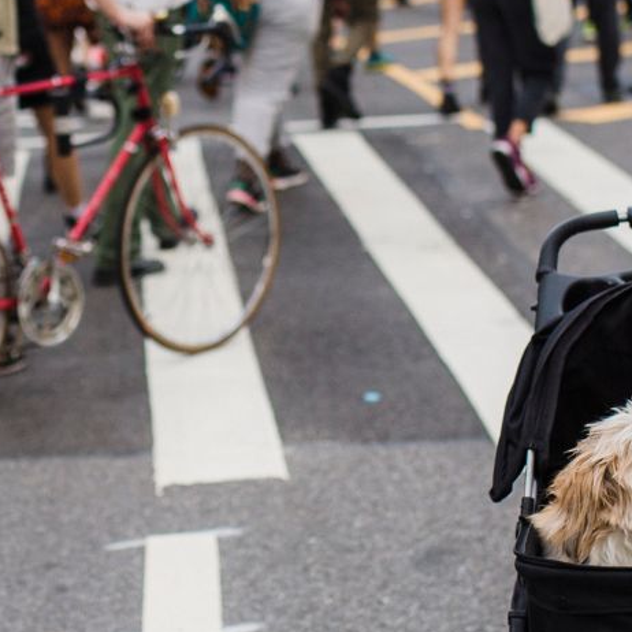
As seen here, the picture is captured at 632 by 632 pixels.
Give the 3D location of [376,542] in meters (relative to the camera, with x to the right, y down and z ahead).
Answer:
(0.16, 0.61, 5.39)

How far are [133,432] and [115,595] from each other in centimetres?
141

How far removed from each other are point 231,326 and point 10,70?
133 centimetres

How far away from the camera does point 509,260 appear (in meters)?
8.64

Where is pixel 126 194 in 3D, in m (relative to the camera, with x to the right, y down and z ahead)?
(-0.66, -0.42, 6.95)

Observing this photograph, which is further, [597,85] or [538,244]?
[597,85]

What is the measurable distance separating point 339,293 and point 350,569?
3067mm

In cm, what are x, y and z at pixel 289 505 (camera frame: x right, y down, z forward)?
(-8, 54, 570)

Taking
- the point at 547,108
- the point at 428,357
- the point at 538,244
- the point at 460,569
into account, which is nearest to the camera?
the point at 460,569

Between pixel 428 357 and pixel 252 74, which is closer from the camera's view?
pixel 428 357

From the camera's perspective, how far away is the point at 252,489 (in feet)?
19.2

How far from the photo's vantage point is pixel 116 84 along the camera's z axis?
7180 mm

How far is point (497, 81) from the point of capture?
968cm

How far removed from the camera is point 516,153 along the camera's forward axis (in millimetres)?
9754

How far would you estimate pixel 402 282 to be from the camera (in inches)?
327

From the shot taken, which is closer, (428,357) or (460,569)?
(460,569)

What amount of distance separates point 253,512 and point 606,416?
2296 millimetres

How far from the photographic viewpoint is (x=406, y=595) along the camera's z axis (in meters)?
5.01

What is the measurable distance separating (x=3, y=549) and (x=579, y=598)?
105 inches

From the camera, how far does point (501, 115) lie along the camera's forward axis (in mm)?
9764

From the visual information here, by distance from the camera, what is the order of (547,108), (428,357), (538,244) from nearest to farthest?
(428,357), (538,244), (547,108)

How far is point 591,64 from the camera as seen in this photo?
48.2 ft

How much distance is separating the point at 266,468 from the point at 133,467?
411mm
